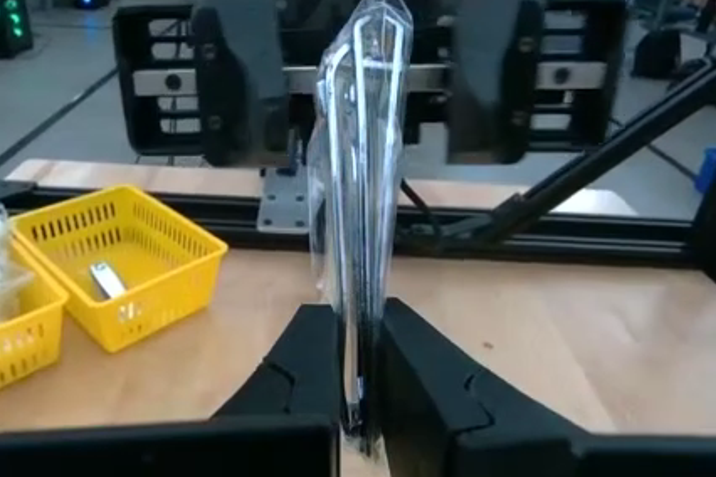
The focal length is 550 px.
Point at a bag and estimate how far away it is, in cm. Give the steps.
Location: (656, 64)
Edges: (656, 31), (656, 78)
Span in the image = 78 - 31 = 47 px
Real span ≈ 36.0 cm
Distance = focal length × real span / span in the image = 550 × 36.0 / 47 = 421.3 cm
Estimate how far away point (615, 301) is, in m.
0.479
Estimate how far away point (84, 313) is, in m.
0.367
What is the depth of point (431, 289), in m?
0.478
